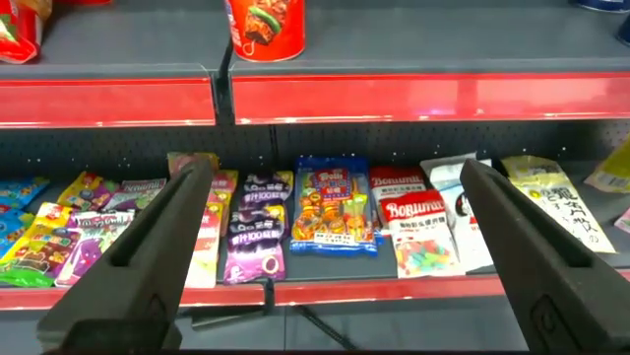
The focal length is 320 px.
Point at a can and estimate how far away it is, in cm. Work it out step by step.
Position in the image: (268, 31)
Opposite edges: (230, 31), (304, 31)
Apparent span = 304 - 230 = 74 px
True span: about 6.2 cm
Depth = focal length * true span / apparent span = 320 * 6.2 / 74 = 26.8 cm
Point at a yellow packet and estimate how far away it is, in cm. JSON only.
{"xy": [608, 178], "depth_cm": 67.4}
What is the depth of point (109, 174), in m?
0.75
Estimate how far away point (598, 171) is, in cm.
69.3
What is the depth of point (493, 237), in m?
0.10
